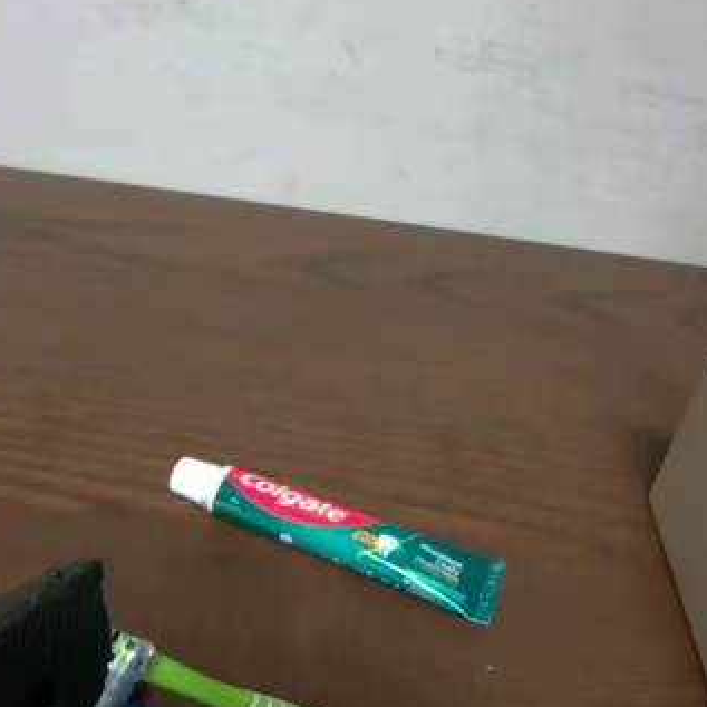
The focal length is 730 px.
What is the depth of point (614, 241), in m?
0.634
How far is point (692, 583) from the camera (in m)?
0.312
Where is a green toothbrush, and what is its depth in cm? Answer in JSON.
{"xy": [190, 681], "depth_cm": 24.3}
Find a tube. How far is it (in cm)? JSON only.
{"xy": [447, 576], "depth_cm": 29.7}
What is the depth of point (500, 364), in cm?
45.8
